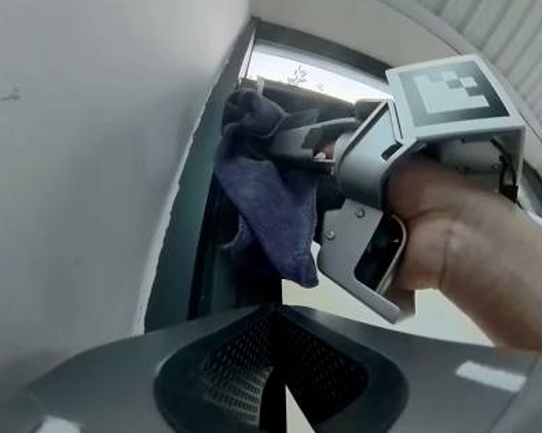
Distance of the point at column 405, row 211 from the lens, in millimeters? 102mm
How far apart are the point at column 373, row 94 and the point at column 321, row 395 in real space, point to point, in millimeters? 1283mm
Estimate the distance from the camera to the point at column 373, row 94. Give it in millimeters. 965mm
distance from camera to the point at column 259, row 325, in millimeters? 91mm
The point at column 387, row 197 nearer to the lens than the point at column 321, row 395? Write 1 for yes and 0 for no. 0
Figure out whether the point at column 439, row 84 or the point at column 202, row 248 is nearer the camera. The point at column 439, row 84
Q: distance between the point at column 387, row 197 and the point at column 405, row 211, in millimeters? 12mm
